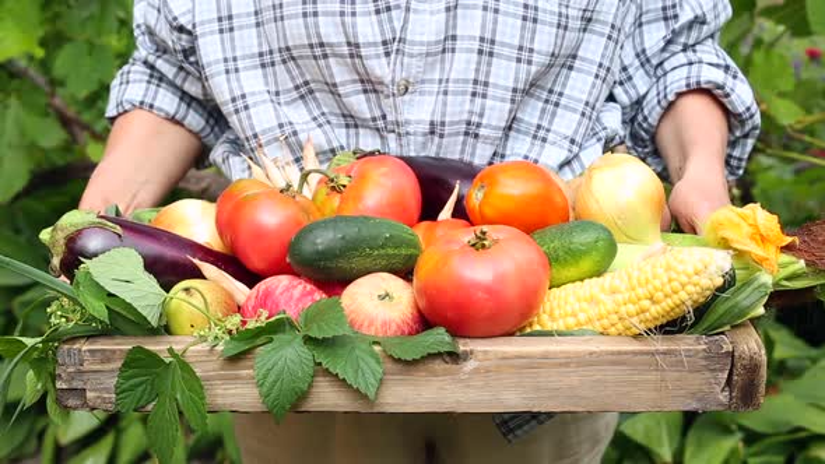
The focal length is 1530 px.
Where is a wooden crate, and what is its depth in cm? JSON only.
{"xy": [471, 373], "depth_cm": 107.4}
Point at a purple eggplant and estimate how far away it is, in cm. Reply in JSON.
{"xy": [141, 241], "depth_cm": 117.5}
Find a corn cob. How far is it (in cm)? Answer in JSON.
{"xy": [636, 294], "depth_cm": 109.7}
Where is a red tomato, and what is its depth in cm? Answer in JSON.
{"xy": [481, 281], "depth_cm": 107.8}
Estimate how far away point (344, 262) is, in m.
1.134
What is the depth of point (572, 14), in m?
1.414
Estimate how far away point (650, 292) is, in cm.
109.0
